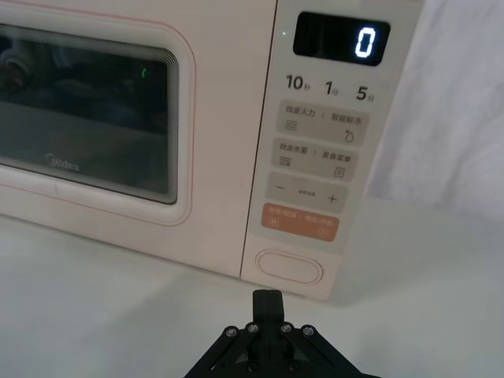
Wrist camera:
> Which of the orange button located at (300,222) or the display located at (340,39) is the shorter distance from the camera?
the display
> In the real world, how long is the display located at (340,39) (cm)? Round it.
5 centimeters
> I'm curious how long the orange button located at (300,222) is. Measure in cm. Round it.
6 centimeters
